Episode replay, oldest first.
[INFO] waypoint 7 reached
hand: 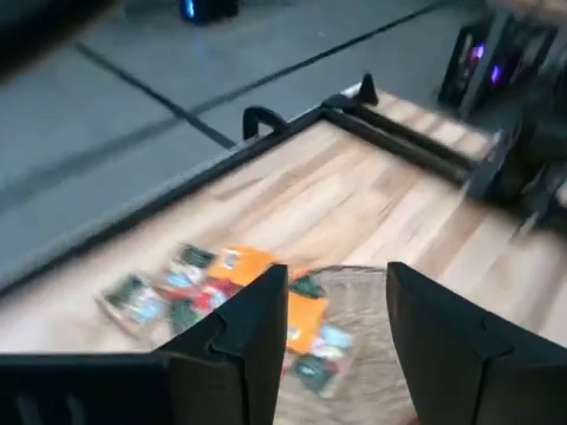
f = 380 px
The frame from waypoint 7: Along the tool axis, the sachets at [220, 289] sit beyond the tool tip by 0.311 meters.
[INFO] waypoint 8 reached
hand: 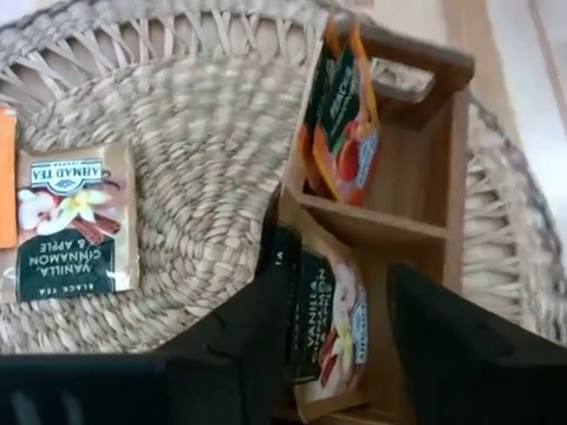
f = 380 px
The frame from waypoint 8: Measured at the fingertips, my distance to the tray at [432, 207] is 0.088 meters.
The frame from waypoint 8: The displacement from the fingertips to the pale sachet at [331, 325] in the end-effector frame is 0.000 meters left, 0.031 meters down and 0.023 meters forward.
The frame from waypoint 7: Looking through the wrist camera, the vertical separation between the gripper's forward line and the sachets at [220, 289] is 0.188 meters down.
